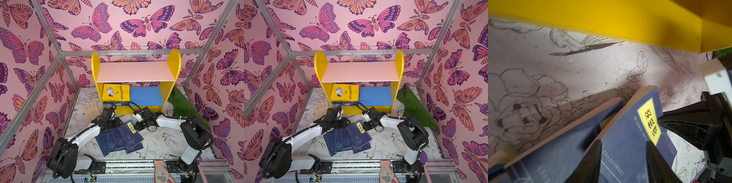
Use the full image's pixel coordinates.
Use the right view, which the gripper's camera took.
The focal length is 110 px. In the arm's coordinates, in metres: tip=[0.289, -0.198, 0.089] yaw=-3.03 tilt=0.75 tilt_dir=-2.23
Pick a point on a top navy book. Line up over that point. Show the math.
Top navy book: at (625, 141)
Where the gripper would land: (601, 130)
Error right in the image ≈ 0.036 m
Error up in the image ≈ -0.020 m
Image right, in the arm's axes = (cos(yaw), sin(yaw)) = (cos(-3.03), sin(-3.03)) = (-0.994, -0.111)
Image up, in the arm's axes = (-sin(yaw), cos(yaw)) = (0.111, -0.994)
Move = error right · image right + error up · image up = 0.036 · (-0.994, -0.111) + (-0.020) · (0.111, -0.994) = (-0.038, 0.016) m
Target = tip + move = (0.289, -0.198) + (-0.038, 0.016) = (0.251, -0.182) m
Length of the move = √((-0.038)² + 0.016²) = 0.041 m
Lined up before moving (within 0.02 m)? 0.041 ≥ 0.02, so no
